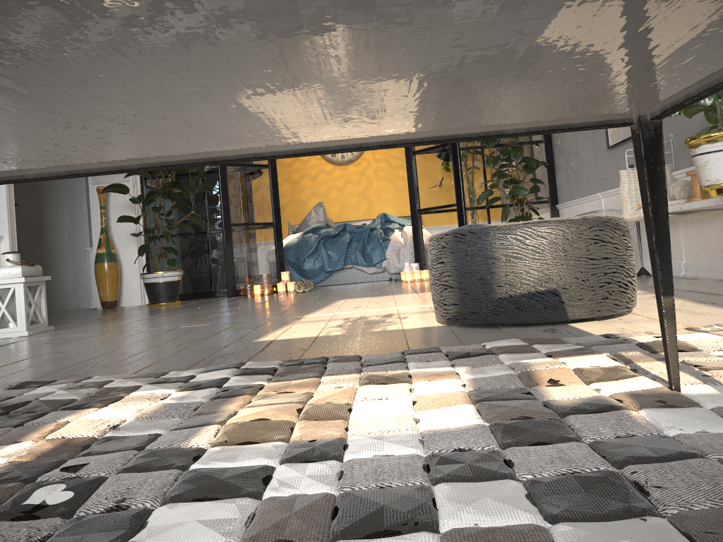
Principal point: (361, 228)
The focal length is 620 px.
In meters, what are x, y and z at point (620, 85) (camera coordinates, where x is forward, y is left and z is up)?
(0.77, -0.32, 0.18)

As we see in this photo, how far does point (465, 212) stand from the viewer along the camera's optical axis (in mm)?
5543

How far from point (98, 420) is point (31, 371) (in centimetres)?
107

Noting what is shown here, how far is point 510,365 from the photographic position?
1311 mm

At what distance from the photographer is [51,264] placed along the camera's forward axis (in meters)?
6.31

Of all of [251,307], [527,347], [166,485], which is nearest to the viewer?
[166,485]

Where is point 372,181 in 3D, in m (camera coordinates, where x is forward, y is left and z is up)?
(8.69, -0.15, 0.65)

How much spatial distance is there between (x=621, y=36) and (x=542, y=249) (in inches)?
57.1

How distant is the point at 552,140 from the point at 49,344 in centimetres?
469

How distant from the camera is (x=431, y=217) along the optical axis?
5830 millimetres

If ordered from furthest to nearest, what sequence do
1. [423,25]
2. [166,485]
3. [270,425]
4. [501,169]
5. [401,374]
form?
[501,169] > [401,374] > [270,425] > [166,485] > [423,25]

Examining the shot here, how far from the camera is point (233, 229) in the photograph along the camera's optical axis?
223 inches

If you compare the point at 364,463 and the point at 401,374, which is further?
the point at 401,374

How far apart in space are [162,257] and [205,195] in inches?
30.4

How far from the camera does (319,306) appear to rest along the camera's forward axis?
370 centimetres

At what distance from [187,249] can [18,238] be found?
203 cm

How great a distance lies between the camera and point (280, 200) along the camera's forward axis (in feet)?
28.6

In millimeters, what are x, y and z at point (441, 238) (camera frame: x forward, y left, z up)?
(2193, -281, -37)

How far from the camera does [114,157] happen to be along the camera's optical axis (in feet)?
3.08

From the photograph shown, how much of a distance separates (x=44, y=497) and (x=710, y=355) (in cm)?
121

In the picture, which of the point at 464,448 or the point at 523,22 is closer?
the point at 523,22

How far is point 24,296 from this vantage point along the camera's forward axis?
3.46m

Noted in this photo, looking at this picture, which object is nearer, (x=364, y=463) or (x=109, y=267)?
(x=364, y=463)
